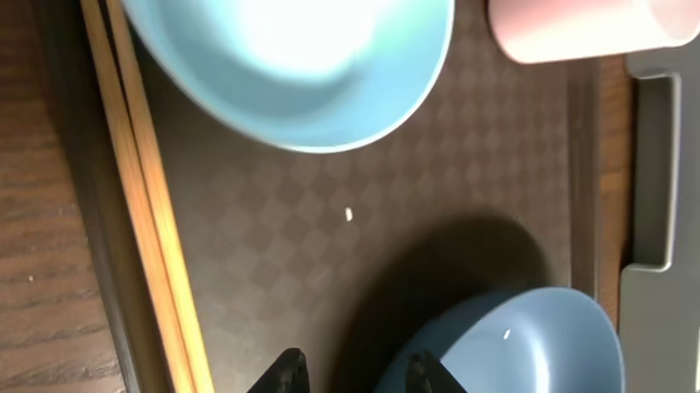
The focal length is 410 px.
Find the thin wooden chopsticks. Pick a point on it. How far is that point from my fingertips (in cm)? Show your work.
Where the fingertips would meet: pixel (355, 371), depth ≈ 9.5 cm
Thin wooden chopsticks: pixel (144, 226), depth ≈ 15.5 cm
Forward = object depth − fingertip depth = 15.5 − 9.5 = 6.0 cm
Right of the fingertips ≈ -8.1 cm
Down from the fingertips ≈ -3.4 cm
Distance = √(forward² + right² + down²) = √(6.0² + (-8.1)² + (-3.4)²) = 10.6 cm
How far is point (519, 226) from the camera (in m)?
0.269
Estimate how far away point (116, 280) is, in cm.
15.5
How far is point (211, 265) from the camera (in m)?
0.172
